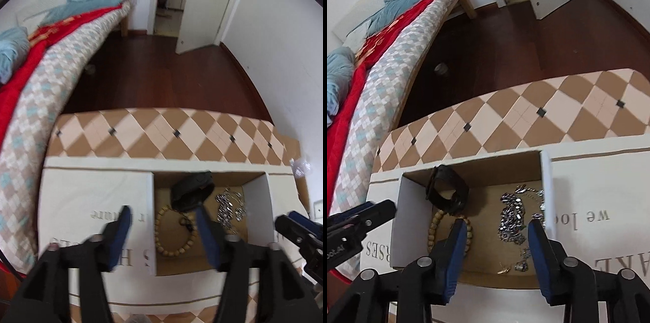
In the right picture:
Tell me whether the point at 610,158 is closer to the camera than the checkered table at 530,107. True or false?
True.

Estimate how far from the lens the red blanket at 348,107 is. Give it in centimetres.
Approximately 52.0 centimetres.

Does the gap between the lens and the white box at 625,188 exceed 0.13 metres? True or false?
True.

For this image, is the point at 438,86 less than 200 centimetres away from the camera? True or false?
True.

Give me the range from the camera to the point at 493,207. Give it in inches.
It's 9.6 inches away.

